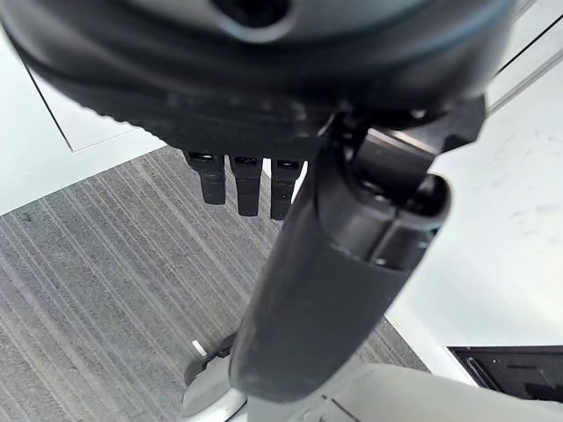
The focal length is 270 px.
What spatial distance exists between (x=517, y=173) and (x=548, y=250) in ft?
0.418

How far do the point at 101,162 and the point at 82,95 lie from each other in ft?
2.348

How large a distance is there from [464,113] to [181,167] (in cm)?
77.4

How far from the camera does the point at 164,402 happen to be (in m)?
0.544

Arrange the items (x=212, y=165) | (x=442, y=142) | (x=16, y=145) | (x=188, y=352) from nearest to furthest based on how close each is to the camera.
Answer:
1. (x=442, y=142)
2. (x=212, y=165)
3. (x=16, y=145)
4. (x=188, y=352)

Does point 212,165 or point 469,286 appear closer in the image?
point 212,165

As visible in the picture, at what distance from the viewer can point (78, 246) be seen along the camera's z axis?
57.8 cm

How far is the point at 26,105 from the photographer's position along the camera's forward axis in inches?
16.15

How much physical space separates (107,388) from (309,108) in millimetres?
685

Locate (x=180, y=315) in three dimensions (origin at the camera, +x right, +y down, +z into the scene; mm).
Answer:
(-254, 212, 605)

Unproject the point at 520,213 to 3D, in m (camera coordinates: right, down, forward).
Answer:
(0.329, -0.012, 0.385)

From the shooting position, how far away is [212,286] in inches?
25.59

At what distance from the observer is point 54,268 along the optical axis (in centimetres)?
54.9

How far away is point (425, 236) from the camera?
0.051 meters

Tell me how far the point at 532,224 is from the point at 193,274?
65.1cm

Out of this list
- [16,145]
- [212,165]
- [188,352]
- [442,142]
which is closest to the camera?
[442,142]

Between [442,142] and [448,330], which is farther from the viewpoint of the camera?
[448,330]

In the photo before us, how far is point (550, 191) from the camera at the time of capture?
344mm

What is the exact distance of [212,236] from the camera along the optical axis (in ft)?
2.277

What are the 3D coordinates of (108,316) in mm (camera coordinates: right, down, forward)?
(-382, 198, 556)

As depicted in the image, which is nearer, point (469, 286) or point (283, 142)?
point (283, 142)

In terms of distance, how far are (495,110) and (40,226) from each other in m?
0.836

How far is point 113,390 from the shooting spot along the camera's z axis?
520mm
